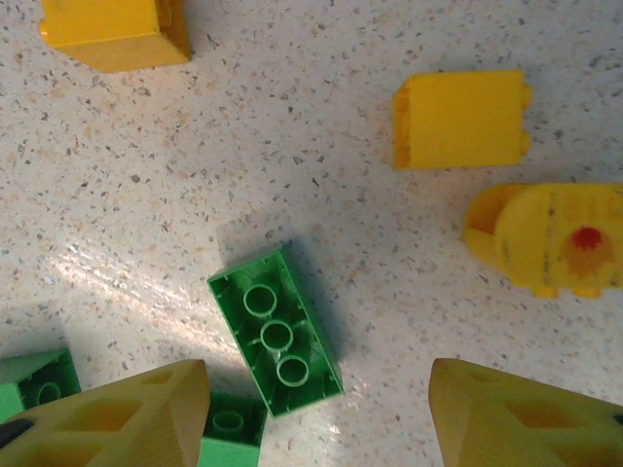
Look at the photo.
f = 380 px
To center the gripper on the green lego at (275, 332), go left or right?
Left
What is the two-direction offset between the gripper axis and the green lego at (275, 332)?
Left by 0.017 m and down by 0.033 m
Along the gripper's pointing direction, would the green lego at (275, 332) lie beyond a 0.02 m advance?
Yes
